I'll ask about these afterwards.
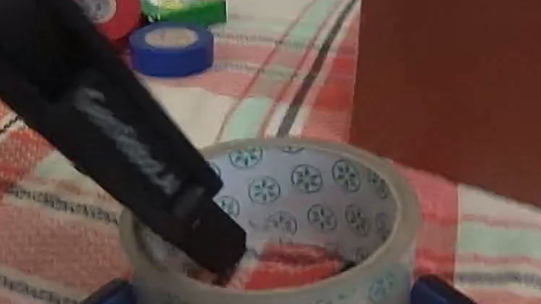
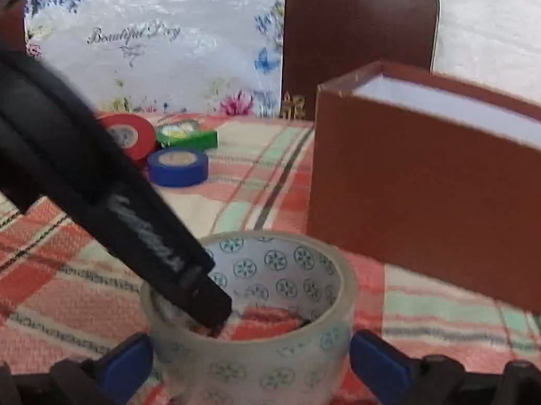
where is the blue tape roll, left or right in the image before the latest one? Left
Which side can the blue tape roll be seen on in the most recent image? Left
